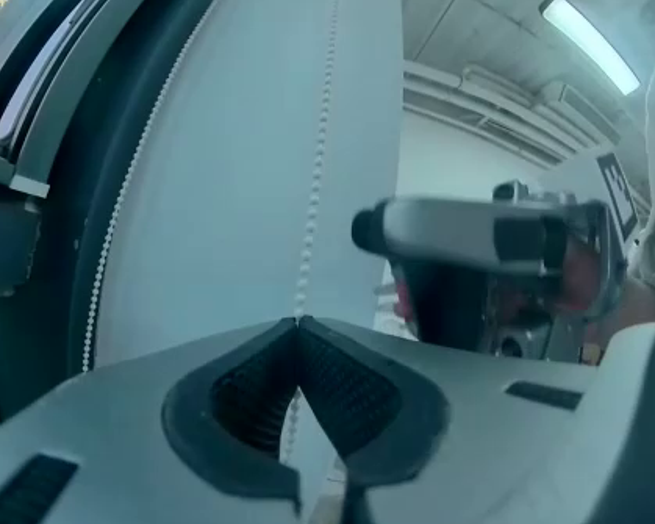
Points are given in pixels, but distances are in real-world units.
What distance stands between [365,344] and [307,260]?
10.0cm

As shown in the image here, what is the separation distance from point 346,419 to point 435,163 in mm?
2198

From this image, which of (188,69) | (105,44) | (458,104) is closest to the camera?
(105,44)

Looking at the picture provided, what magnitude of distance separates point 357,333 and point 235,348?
1.92 inches

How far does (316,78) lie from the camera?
172mm

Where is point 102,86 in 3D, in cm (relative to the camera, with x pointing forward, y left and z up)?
(10.6, 18.6, 13.7)

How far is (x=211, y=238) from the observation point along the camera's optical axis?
16.9 cm

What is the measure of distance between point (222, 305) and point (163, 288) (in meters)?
0.051

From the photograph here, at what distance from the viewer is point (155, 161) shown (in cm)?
15.4

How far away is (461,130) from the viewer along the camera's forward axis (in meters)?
1.913

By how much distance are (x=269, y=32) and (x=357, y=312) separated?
0.280 meters

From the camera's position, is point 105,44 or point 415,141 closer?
point 105,44

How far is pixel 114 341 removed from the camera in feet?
0.514

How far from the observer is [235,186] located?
169 mm

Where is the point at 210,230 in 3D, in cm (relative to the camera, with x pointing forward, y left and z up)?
(16.9, 9.1, 2.2)

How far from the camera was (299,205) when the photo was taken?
178mm

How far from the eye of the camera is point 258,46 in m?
0.161

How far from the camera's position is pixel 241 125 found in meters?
0.166

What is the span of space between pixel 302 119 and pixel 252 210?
8.9 centimetres

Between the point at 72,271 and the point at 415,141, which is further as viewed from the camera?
the point at 415,141

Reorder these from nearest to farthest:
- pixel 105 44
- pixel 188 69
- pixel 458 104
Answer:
pixel 105 44 → pixel 188 69 → pixel 458 104

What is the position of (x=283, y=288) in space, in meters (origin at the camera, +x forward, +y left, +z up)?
(0.182, 0.033, -0.021)

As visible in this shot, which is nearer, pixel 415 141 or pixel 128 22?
pixel 128 22
